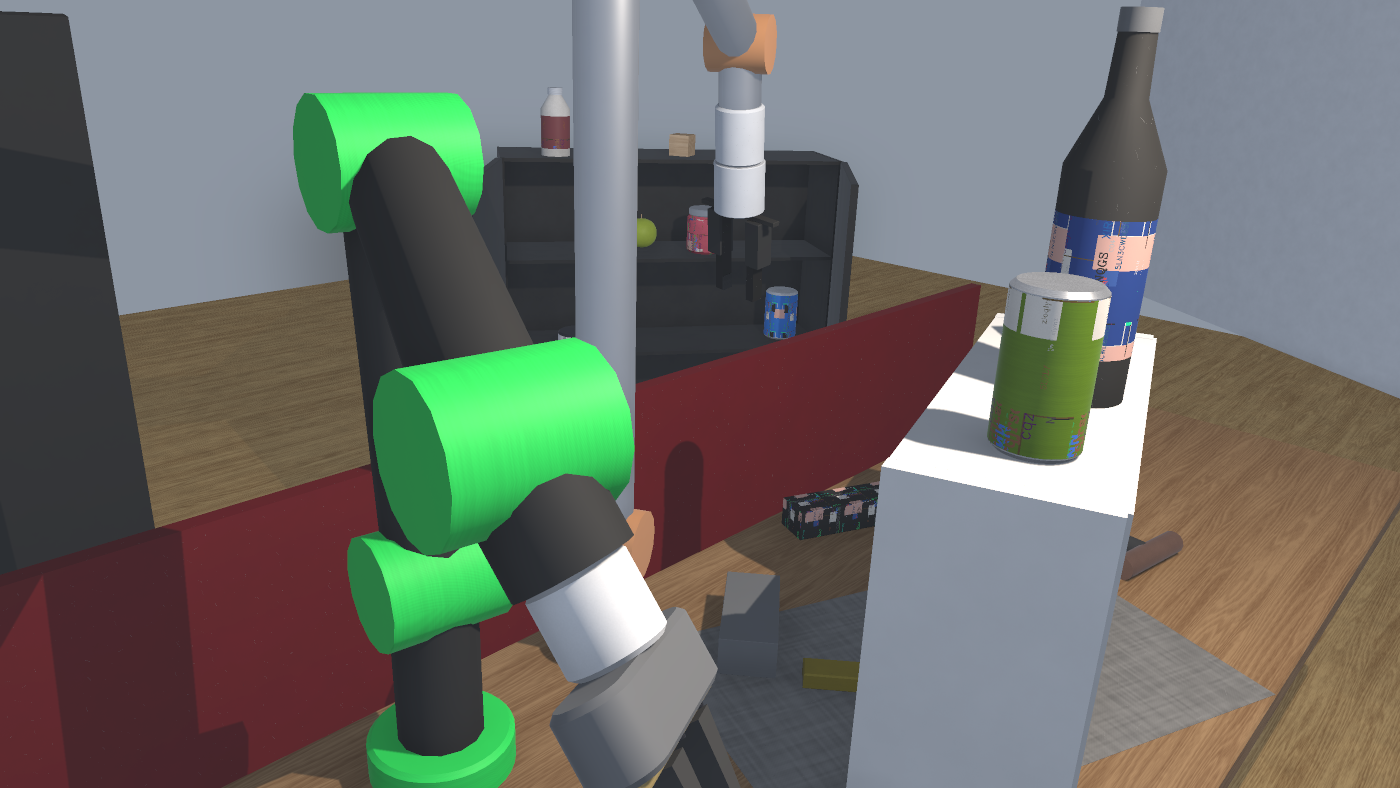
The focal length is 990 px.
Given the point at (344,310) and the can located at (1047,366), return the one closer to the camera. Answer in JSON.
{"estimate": "can located at (1047,366)"}
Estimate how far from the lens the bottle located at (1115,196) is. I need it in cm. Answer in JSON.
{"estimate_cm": 74}
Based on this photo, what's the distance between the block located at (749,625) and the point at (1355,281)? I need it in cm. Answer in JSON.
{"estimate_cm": 433}
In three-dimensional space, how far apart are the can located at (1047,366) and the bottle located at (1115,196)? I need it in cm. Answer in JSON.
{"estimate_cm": 17}
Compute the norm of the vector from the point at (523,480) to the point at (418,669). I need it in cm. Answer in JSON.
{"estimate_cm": 35}
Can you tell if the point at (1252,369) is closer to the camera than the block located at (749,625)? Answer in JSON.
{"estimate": false}
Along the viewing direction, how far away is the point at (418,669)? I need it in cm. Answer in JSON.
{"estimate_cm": 72}
